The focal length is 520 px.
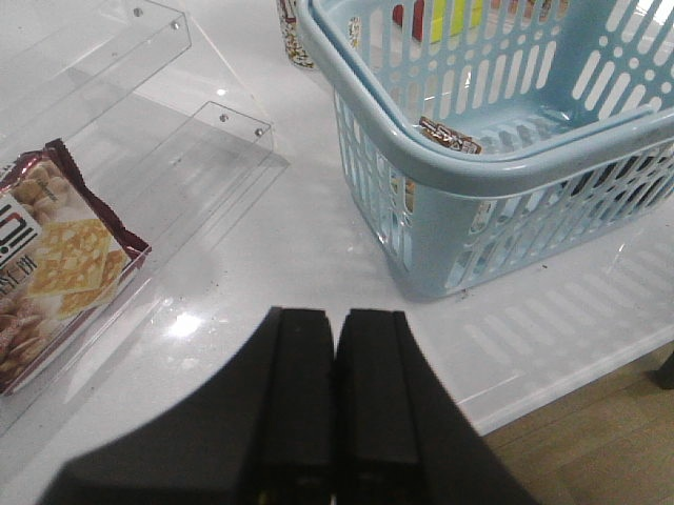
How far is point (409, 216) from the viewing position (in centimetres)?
34.5

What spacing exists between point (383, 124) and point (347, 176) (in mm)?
200

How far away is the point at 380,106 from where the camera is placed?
0.286 metres

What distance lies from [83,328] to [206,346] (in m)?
0.094

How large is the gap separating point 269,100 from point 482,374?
372 mm

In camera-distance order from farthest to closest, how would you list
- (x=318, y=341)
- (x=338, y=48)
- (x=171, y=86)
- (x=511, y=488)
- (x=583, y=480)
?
(x=583, y=480)
(x=171, y=86)
(x=338, y=48)
(x=318, y=341)
(x=511, y=488)

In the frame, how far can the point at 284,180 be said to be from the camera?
507mm

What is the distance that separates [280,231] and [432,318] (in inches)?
6.10

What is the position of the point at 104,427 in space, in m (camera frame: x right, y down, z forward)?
(-0.162, 0.138, 0.363)

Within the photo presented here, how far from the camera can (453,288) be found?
0.406 m

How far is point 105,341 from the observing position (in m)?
0.403

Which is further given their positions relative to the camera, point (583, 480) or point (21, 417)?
point (583, 480)

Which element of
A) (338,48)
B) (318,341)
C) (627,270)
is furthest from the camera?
(627,270)

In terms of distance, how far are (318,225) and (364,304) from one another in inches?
3.59

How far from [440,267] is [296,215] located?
0.162m

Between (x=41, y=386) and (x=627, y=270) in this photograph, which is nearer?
(x=41, y=386)

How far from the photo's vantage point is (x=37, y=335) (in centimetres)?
36.5

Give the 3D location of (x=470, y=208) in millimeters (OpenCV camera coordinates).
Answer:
(77, -12, 301)

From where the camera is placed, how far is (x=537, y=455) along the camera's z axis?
108.4 cm

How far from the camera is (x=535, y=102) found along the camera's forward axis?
54.7 centimetres

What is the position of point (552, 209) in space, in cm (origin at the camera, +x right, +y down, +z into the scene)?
(14.6, -1.3, 35.3)

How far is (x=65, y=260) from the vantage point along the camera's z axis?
1.219ft

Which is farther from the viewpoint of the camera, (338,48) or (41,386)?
(41,386)
